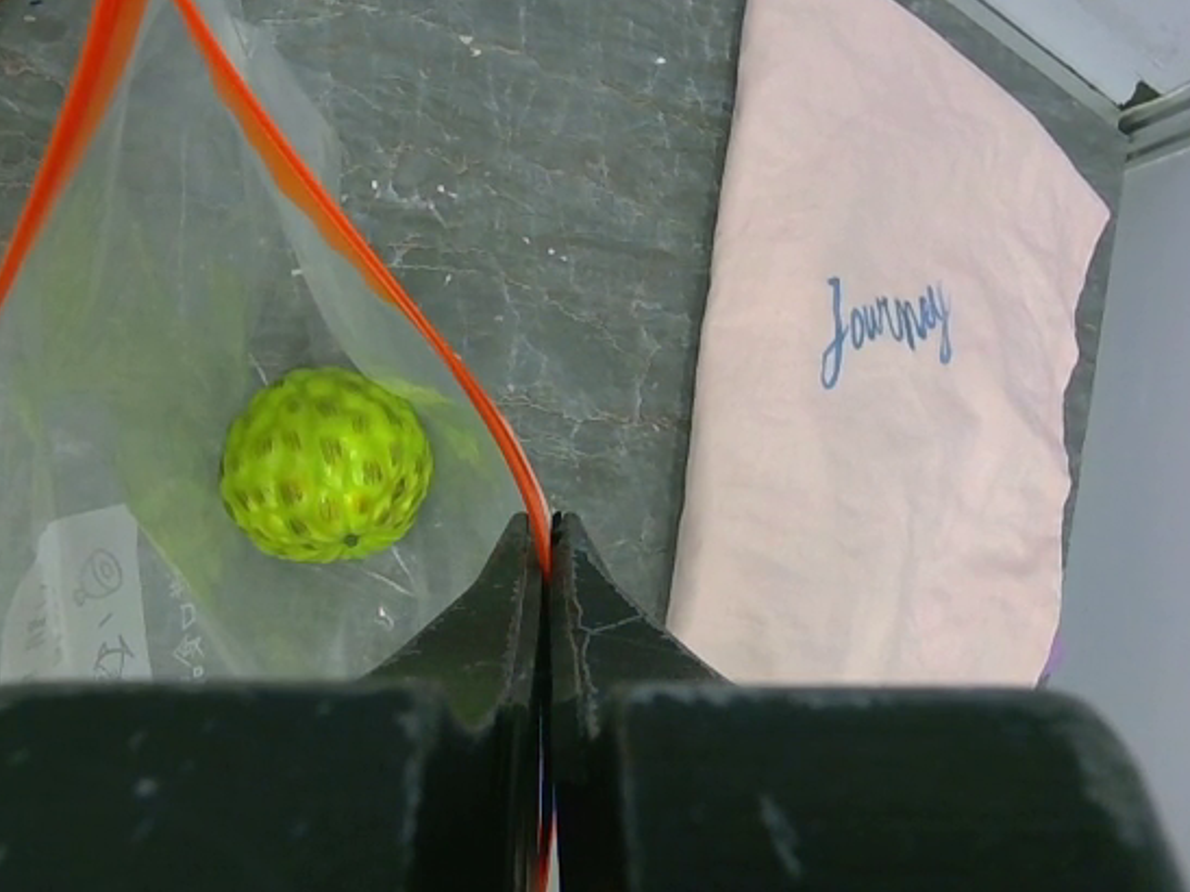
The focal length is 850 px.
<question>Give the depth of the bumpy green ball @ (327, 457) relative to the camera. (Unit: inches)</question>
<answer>11.9 in.</answer>
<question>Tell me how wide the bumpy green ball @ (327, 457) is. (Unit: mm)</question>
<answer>76 mm.</answer>
